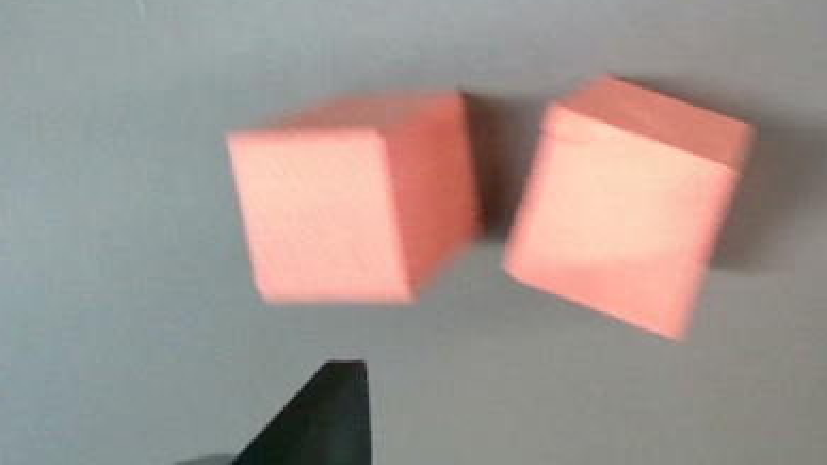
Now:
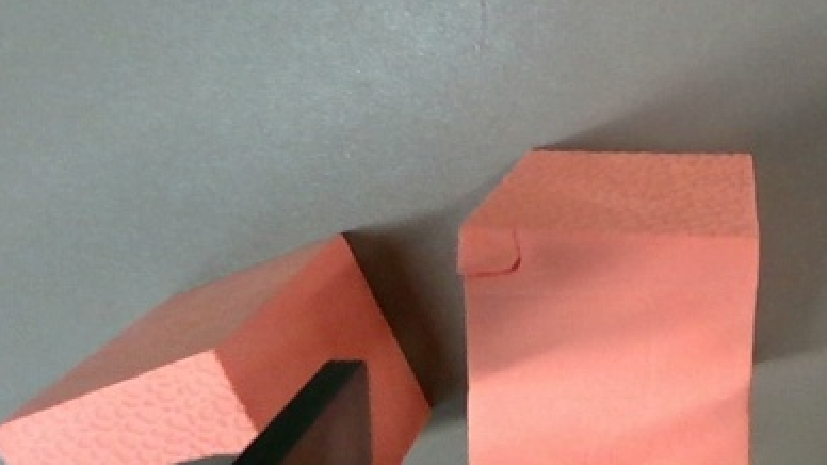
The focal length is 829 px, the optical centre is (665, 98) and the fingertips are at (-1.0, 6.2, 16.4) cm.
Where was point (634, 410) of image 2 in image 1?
[621, 249]
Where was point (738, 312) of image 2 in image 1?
[706, 210]
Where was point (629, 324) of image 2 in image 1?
[636, 195]
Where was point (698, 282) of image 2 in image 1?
[690, 186]
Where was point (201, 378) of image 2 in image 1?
[368, 150]
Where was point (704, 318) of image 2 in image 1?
[686, 209]
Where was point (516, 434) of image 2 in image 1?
[543, 240]
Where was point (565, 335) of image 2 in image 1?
[596, 191]
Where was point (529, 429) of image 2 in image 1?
[552, 240]
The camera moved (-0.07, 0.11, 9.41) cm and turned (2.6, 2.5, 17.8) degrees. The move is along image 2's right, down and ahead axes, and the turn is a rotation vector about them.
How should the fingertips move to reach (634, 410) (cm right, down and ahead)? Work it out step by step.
In image 1: (621, 249)
Lens distortion: small
Corrected for the turn = (621, 249) rotated by (-2.6, -2.5, -17.8) degrees = (639, 300)
Parallax in y = 300 − 410 = -110 px
Pixels from centre = 300 − 98 = 202 px
Depth = (focal length × move down − pixels from centre × move ahead) ÷ parallax = (829 × 0.11 − 202 × 9.41) ÷ (-110) = (91.19 − 1900.82) ÷ (-110) = -1809.63 ÷ (-110) = 16.5 cm
Right of the camera = (x − centre x) × depth ÷ focal length = (634 − 665) × 16.5 ÷ 829 = -0.6 cm
Down from the camera = (y − centre y) × depth ÷ focal length = (410 − 98) × 16.5 ÷ 829 = 6.2 cm
From the fingertips = (right, down, depth) − fingertips = (-0.6, 6.2, 16.5) − (-1.0, 6.2, 16.4) = (0.4, 0.0, 0.1) cm
Would the fingertips close on that exact spot? yes
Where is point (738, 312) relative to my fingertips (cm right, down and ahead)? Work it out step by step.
In image 1: (706, 210)
Lens distortion: small
Corrected for the turn = (706, 210) rotated by (-2.6, -2.5, -17.8) degrees = (709, 235)
Parallax in y = 235 − 312 = -77 px
Pixels from centre = 235 − 98 = 137 px
Depth = (focal length × move down − pixels from centre × move ahead) ÷ parallax = (829 × 0.11 − 137 × 9.41) ÷ (-77) = (91.19 − 1289.17) ÷ (-77) = -1197.98 ÷ (-77) = 15.6 cm
Right of the camera = (x − centre x) × depth ÷ focal length = (738 − 665) × 15.6 ÷ 829 = 1.4 cm
Down from the camera = (y − centre y) × depth ÷ focal length = (312 − 98) × 15.6 ÷ 829 = 4.0 cm
From the fingertips = (right, down, depth) − fingertips = (1.4, 4.0, 15.6) − (-1.0, 6.2, 16.4) = (2.4, -2.2, -0.8) cm
Would the fingertips close on that exact spot? no
